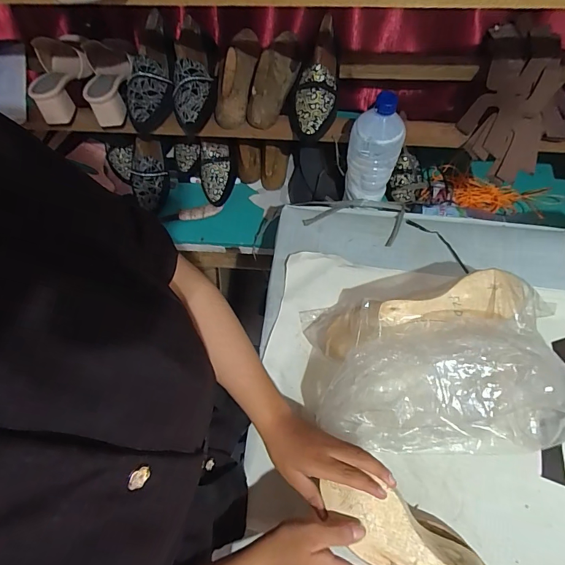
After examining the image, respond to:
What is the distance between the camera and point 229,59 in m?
0.643

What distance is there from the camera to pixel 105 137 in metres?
0.820

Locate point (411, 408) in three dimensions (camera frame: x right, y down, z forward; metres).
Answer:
(0.140, 0.137, 0.410)

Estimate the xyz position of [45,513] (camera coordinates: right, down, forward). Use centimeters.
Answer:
(-12.3, 12.0, 19.7)

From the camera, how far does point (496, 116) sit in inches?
25.69

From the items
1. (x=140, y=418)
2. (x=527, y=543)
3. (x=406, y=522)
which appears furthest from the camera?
(x=527, y=543)

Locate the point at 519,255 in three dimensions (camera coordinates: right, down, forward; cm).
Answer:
(39.7, -4.5, 63.2)

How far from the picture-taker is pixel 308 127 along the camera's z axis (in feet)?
2.108

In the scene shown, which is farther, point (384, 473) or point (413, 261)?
point (413, 261)

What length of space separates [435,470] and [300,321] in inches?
11.00

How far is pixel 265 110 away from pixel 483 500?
2.224 ft

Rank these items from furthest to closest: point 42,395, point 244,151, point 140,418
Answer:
point 244,151 → point 140,418 → point 42,395

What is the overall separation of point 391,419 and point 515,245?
41.8 centimetres

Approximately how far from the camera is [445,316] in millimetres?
483

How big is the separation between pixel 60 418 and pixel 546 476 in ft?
1.939

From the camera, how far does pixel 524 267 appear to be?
2.050ft

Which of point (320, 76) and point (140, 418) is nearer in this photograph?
point (140, 418)

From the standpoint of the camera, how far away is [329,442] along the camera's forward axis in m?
0.435

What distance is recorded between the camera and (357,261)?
63.8cm

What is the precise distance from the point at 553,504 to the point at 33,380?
614 millimetres

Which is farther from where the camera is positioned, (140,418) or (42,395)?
(140,418)

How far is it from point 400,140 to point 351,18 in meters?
0.313

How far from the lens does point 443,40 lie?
754mm
